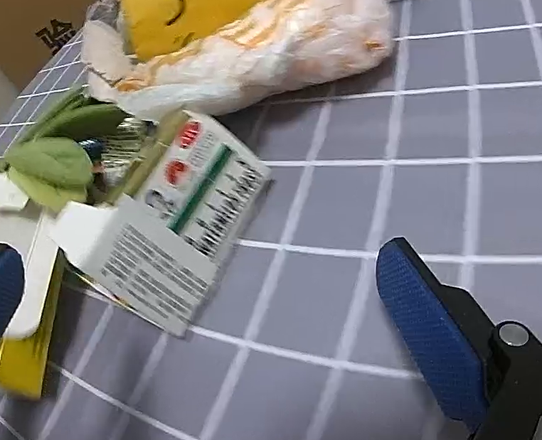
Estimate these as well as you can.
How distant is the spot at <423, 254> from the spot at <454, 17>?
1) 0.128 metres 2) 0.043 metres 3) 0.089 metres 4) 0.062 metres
1)
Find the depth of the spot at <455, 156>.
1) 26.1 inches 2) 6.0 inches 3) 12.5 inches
2)
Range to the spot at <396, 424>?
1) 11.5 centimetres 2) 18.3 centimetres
1)
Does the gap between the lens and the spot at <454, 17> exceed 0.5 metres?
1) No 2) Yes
1)
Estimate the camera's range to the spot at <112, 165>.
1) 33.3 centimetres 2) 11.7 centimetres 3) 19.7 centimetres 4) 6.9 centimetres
3)
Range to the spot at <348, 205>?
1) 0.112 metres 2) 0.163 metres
2)
